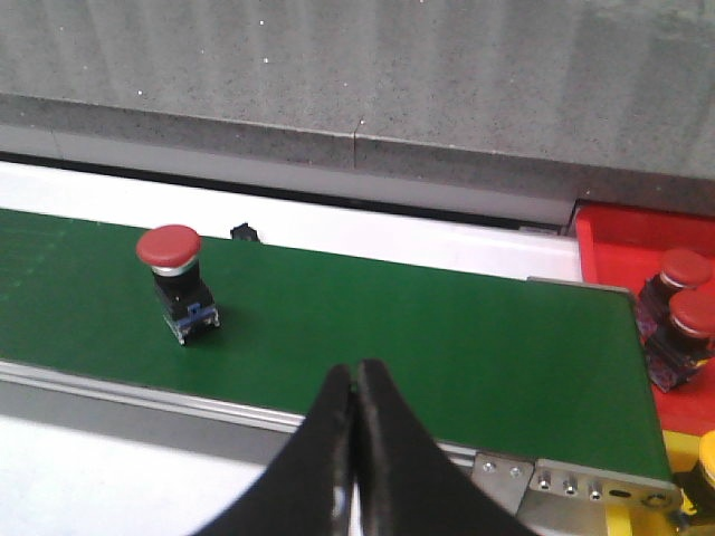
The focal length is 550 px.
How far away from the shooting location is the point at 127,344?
369 millimetres

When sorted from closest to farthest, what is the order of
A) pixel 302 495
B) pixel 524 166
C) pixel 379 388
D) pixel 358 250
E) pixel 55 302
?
pixel 302 495
pixel 379 388
pixel 55 302
pixel 524 166
pixel 358 250

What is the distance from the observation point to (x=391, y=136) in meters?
0.52

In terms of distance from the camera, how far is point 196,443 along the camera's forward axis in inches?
15.37

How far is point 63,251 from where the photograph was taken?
443mm

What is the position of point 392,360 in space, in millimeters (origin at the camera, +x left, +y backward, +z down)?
(-25, -362, 69)

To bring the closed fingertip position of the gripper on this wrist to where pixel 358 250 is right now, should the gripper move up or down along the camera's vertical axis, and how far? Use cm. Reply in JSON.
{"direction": "up", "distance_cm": 3.6}

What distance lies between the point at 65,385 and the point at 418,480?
13.80 inches

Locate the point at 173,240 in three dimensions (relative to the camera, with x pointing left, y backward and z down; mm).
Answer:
(110, -336, -9)

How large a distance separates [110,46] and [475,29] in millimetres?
460

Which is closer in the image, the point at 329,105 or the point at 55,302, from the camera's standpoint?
the point at 55,302

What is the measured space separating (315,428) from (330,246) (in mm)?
466

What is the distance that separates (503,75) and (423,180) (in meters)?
0.18

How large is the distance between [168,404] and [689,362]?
364 millimetres

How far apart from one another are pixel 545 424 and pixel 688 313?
146 millimetres

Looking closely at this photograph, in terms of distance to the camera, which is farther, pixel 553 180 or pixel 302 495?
pixel 553 180

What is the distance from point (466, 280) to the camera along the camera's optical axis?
415mm

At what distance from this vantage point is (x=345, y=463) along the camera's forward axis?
8.0cm

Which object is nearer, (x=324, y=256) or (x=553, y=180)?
(x=324, y=256)

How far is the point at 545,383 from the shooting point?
0.35 meters

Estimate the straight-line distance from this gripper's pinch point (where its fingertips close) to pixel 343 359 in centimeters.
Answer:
24.8

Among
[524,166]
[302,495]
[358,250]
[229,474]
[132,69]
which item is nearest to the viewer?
[302,495]

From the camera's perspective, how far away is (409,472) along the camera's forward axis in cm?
7.3

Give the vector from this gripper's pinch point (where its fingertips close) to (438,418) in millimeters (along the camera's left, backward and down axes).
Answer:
(-48, -214, 66)

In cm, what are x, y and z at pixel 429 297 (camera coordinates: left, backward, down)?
(-5.5, -40.3, 3.1)

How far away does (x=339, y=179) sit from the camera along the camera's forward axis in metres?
0.58

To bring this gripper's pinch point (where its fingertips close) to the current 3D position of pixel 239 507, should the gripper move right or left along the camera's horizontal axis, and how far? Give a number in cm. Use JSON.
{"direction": "left", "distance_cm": 1.7}
